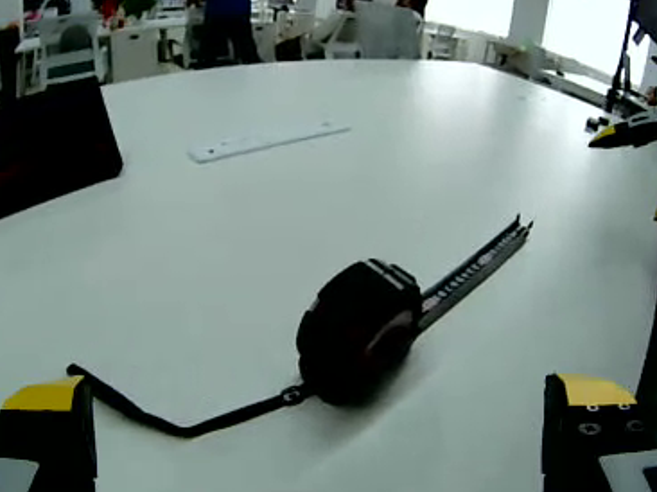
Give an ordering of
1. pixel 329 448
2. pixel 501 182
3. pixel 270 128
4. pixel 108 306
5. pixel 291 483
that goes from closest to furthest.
pixel 291 483
pixel 329 448
pixel 108 306
pixel 501 182
pixel 270 128

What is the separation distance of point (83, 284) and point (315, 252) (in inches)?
8.87

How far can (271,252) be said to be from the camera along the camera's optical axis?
1.207 ft

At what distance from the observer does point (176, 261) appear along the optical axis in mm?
341

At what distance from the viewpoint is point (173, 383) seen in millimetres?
241

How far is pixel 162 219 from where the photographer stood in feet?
1.274

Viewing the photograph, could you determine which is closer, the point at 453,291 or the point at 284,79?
the point at 453,291

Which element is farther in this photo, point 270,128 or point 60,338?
point 270,128

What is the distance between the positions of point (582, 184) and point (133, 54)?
3.086 metres

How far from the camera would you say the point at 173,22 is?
2595 millimetres

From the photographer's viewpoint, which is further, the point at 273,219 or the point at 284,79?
the point at 284,79

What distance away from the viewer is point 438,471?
20.7 centimetres

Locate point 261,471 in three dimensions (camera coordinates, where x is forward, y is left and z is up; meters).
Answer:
(0.201, 0.041, -0.138)

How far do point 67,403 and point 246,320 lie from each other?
218mm

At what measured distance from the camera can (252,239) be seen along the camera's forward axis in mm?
381

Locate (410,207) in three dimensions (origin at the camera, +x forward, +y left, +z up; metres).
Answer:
(0.462, -0.100, 0.047)

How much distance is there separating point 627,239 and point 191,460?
603 mm

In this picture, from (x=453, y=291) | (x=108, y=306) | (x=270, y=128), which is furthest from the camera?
(x=270, y=128)

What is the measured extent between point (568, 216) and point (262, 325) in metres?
0.461

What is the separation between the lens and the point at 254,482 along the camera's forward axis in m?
0.194

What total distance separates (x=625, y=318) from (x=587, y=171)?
1.536 ft

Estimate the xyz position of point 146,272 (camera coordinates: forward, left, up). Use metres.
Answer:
(0.323, 0.166, -0.028)

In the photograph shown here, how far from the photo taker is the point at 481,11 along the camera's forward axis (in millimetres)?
4763
